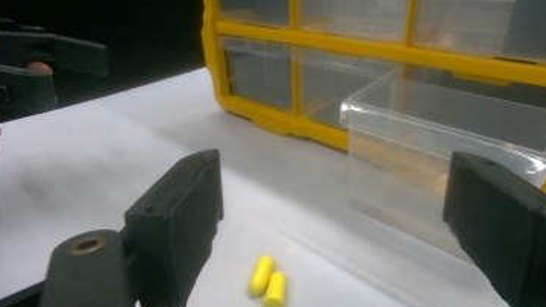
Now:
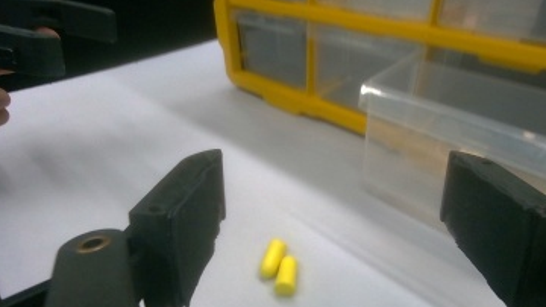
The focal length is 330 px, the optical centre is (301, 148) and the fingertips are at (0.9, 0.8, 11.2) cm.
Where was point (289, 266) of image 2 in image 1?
[278, 282]
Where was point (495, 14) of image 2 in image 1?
[466, 34]
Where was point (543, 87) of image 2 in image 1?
[514, 100]
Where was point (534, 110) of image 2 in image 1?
[507, 120]
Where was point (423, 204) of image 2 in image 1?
[410, 216]
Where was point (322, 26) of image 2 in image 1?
[305, 50]
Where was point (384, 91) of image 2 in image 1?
[365, 108]
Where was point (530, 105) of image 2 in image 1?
[503, 116]
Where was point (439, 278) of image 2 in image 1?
[426, 288]
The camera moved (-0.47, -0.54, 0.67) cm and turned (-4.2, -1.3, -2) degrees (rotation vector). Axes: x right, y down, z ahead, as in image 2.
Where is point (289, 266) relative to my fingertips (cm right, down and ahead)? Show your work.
Match in image 1: (278, 282)
Lens distortion: small
Corrected for the turn = (278, 282) rotated by (4.2, 1.3, 2) degrees = (282, 254)
Parallax in y = 254 − 266 = -12 px
Pixels from centre = 254 − 148 = 106 px
Depth = (focal length × move down − pixels from centre × move ahead) / parallax = (330 × (-0.54) − 106 × 0.67) / (-12) = (-178.2 − 71.02) / (-12) = -249.22 / (-12) = 20.8 cm
Right of the camera = (x − centre x) × depth / focal length = (289 − 301) × 20.8 / 330 = -0.8 cm
Down from the camera = (y − centre y) × depth / focal length = (266 − 148) × 20.8 / 330 = 7.4 cm
From the fingertips = (right, down, depth) − fingertips = (-0.8, 7.4, 20.8) − (0.9, 0.8, 11.2) = (-1.7, 6.6, 9.6) cm
Between the fingers? no
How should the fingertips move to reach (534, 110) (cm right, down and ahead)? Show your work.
Match in image 1: (507, 120)
Lens distortion: small, but the parallax is too slight for a reliable depth
Depth by eye ≈ 20.8 cm
Right of the camera = (x − centre x) × depth / focal length = (534 − 301) × 20.8 / 330 = 14.7 cm
Down from the camera = (y − centre y) × depth / focal length = (110 − 148) × 20.8 / 330 = -2.4 cm
From the fingertips = (right, down, depth) − fingertips = (14.7, -2.4, 20.8) − (0.9, 0.8, 11.2) = (13.8, -3.2, 9.6) cm
Between the fingers? no
